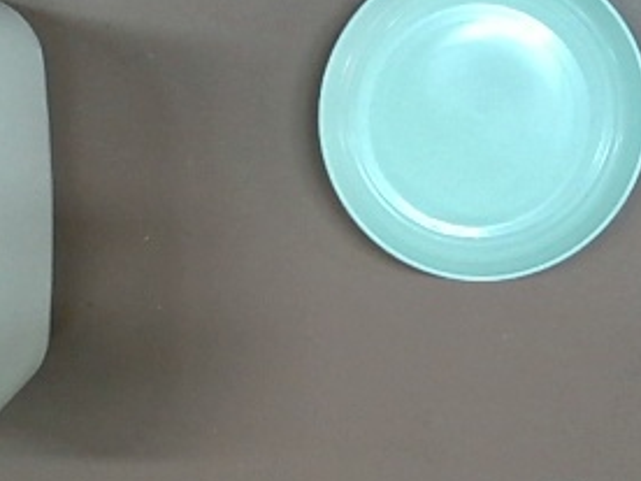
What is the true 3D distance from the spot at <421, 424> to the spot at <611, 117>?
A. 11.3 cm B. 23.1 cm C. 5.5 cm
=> B
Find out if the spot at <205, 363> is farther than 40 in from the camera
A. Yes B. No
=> B
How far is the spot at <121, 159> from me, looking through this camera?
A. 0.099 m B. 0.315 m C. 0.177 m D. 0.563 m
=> D
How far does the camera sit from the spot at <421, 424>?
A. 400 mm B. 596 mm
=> B
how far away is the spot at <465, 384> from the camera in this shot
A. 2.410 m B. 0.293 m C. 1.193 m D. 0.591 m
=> D
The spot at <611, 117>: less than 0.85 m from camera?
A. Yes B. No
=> A
